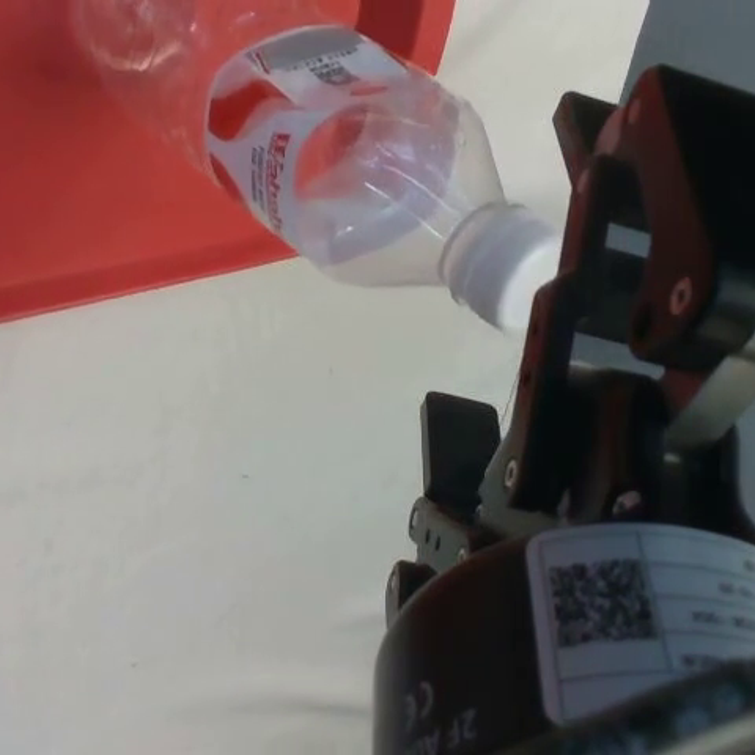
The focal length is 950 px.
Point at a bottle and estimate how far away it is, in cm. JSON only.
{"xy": [342, 145], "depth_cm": 27.2}
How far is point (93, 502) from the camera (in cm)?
54.1
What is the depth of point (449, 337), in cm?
68.5
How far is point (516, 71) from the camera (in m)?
0.568
